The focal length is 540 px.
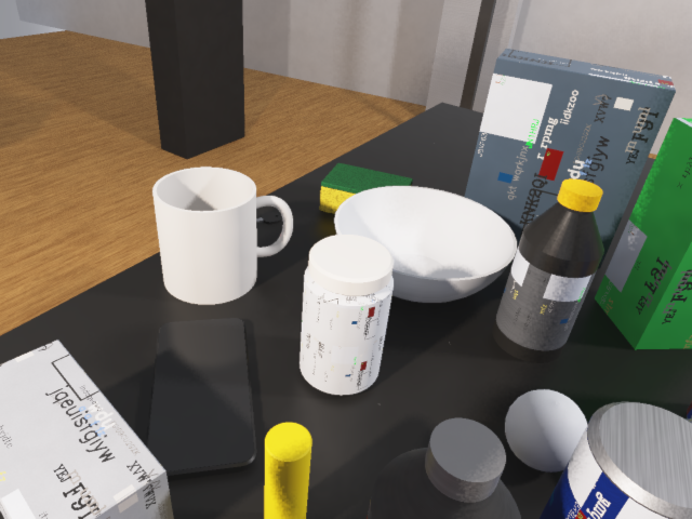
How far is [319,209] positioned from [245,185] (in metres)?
0.172

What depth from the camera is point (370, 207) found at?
1.945 ft

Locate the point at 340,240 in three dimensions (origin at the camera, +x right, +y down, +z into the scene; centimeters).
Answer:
(-0.4, -1.4, 39.6)

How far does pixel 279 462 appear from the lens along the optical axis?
27.1cm

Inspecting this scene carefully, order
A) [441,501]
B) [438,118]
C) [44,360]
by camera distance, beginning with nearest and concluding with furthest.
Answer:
[441,501] < [44,360] < [438,118]

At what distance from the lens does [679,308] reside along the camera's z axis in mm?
474

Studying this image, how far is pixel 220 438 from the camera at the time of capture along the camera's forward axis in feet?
1.212

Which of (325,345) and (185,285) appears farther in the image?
(185,285)

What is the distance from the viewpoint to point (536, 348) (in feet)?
1.518

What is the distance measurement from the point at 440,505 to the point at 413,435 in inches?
7.34

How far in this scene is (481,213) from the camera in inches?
22.85

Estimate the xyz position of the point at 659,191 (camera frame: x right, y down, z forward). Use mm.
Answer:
(273, -59, 468)

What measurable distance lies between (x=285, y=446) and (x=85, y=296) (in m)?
0.307

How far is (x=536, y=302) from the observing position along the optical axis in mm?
440

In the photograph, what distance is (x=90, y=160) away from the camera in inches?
100.96

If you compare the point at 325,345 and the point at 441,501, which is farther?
the point at 325,345

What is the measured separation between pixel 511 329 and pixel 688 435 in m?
0.209
